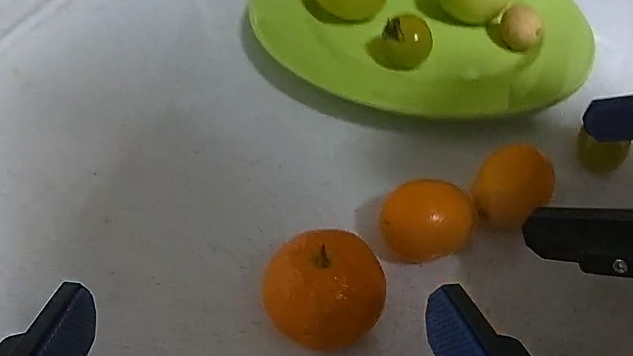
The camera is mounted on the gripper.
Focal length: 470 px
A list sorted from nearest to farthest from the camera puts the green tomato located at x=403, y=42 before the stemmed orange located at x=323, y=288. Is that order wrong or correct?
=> Wrong.
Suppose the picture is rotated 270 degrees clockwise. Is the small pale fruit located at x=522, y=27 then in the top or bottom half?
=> Top.
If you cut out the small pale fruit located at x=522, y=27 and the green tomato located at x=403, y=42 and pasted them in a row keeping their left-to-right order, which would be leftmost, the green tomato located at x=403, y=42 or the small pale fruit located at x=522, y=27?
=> The green tomato.
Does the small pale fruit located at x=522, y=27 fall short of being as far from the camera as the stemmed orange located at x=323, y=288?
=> No.
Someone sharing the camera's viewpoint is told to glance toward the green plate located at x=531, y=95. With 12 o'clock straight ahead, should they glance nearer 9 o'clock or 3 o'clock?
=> 3 o'clock.
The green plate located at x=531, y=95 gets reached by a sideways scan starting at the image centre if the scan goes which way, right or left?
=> Right.
